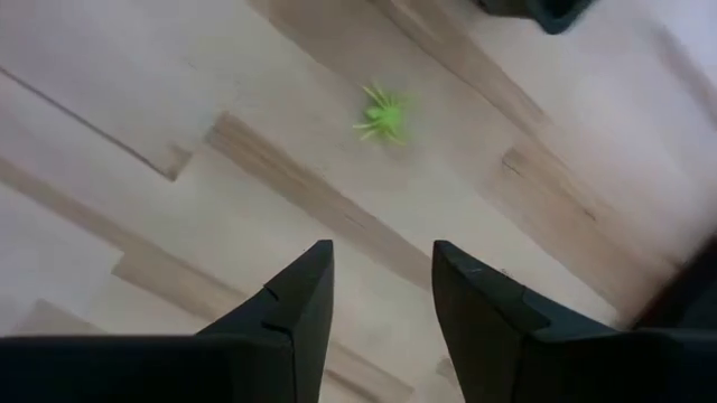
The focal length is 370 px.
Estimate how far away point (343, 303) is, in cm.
20.1
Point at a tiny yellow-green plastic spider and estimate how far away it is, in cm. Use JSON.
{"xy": [382, 127], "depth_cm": 18.1}
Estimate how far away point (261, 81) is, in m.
0.17
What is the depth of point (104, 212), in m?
0.17
